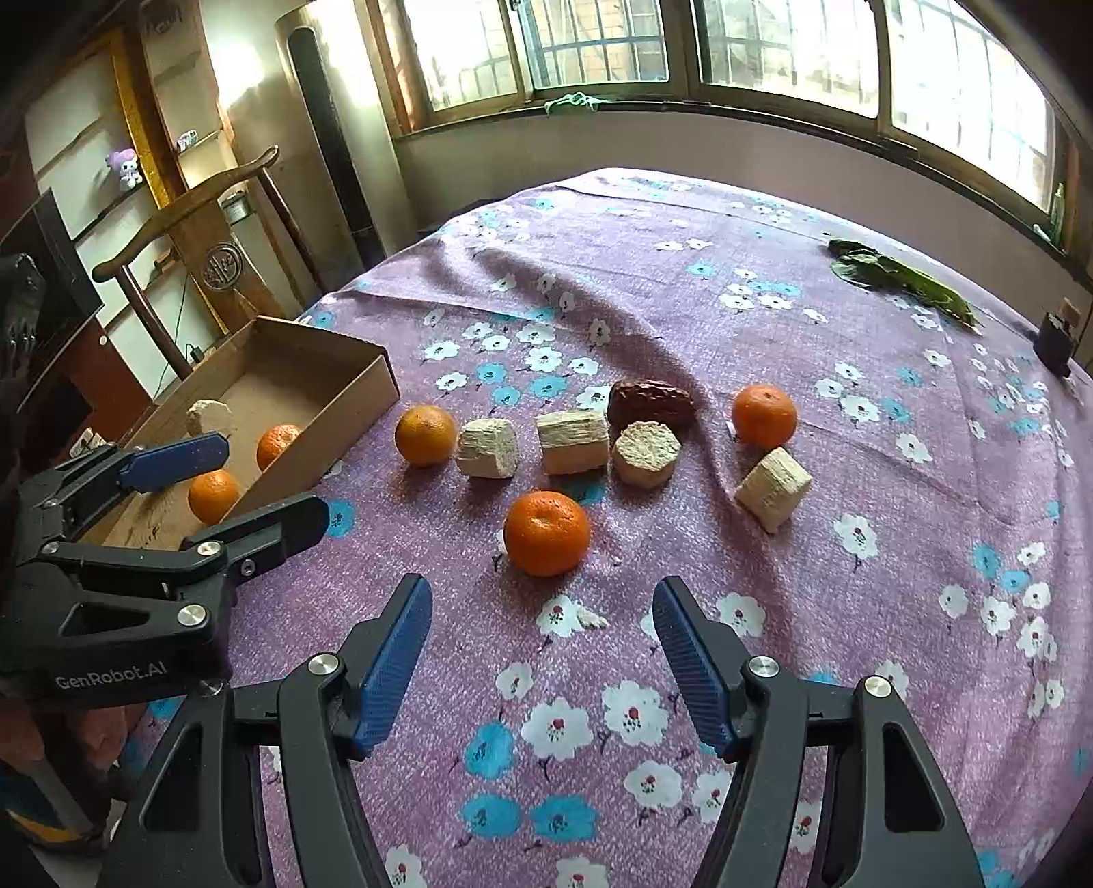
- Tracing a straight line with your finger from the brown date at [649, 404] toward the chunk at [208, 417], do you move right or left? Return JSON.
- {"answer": "left"}
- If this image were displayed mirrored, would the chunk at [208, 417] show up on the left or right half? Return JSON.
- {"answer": "right"}
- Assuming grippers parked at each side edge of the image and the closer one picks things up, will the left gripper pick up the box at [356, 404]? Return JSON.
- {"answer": "yes"}
